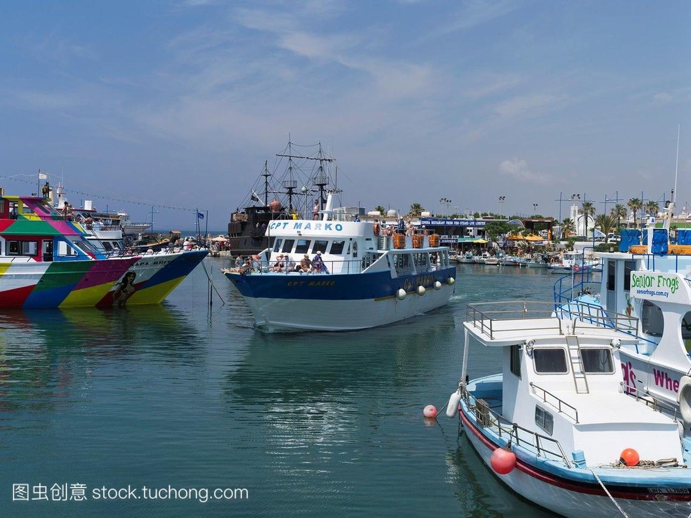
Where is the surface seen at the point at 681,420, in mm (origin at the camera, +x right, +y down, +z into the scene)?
(7134, 3431, 13026)

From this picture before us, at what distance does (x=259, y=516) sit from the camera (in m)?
11.2

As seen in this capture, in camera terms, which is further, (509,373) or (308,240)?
(308,240)

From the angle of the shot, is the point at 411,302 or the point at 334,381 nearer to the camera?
the point at 334,381

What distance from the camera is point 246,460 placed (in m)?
13.7

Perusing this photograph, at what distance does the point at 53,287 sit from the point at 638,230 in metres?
31.6

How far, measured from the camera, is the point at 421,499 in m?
12.0

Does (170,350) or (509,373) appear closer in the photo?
(509,373)

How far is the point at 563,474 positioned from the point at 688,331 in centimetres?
696

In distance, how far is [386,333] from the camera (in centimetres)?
2983

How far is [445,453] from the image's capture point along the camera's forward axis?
14.2 meters

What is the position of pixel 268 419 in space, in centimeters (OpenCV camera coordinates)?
(-210, 436, 1667)

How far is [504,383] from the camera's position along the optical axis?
1346cm

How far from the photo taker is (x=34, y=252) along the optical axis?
1428 inches

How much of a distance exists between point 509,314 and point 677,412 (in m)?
26.2

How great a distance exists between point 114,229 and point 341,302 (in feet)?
66.9

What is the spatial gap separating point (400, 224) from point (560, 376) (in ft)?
79.4

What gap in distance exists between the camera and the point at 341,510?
11.5 metres

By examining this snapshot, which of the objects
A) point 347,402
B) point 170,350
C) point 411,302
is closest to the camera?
point 347,402

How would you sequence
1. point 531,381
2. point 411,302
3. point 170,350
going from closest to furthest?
point 531,381 → point 170,350 → point 411,302

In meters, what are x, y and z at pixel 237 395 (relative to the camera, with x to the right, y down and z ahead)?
(-3.36, 4.25, 19.14)

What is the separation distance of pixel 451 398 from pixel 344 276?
519 inches

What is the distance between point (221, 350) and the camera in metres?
26.0
